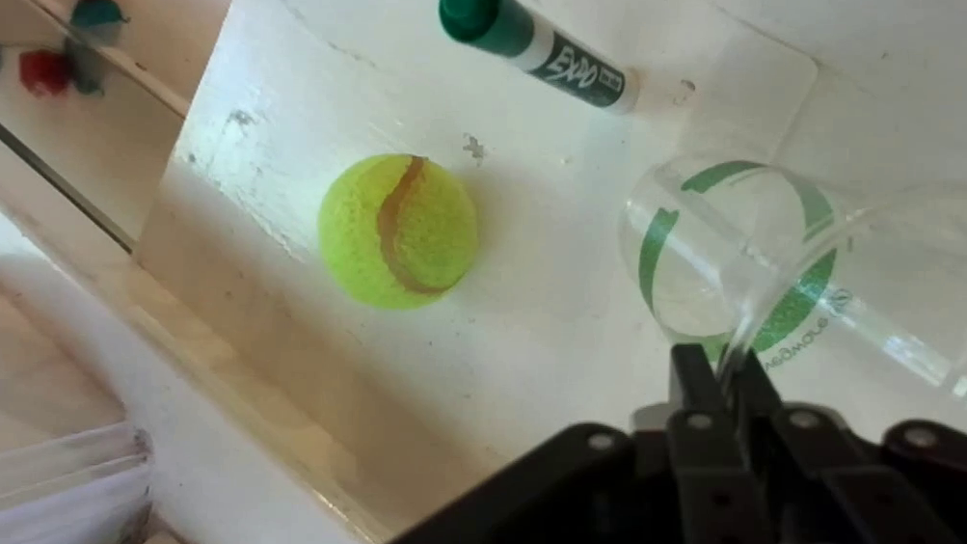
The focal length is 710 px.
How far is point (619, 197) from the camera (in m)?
0.288
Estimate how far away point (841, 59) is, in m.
0.252
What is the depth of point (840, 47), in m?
0.252
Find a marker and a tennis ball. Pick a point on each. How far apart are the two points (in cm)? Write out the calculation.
Marker: pixel (488, 20), depth: about 17.7 cm
Tennis ball: pixel (397, 213), depth: about 26.1 cm
Difference in the image plane: about 5.9 cm
Depth difference = 26.1 - 17.7 = 8.4 cm
Distance = sqrt(difference in the image plane^2 + depth difference^2) = sqrt(5.9^2 + 8.4^2) = 10.3 cm
